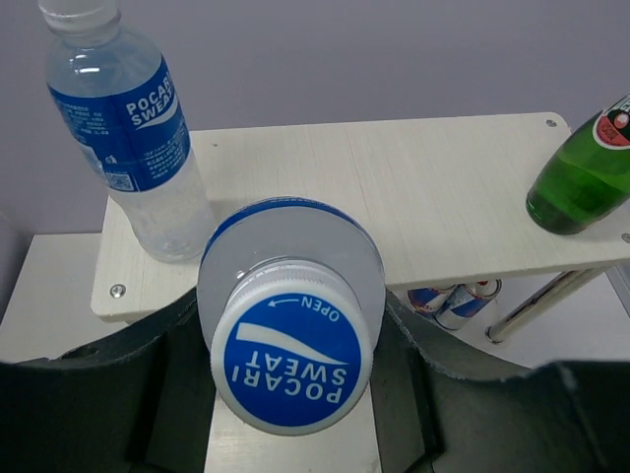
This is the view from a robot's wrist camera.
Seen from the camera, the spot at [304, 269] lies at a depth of 0.084 meters.
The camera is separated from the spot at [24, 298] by 0.658 meters.
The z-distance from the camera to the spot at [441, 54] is 0.480 meters.
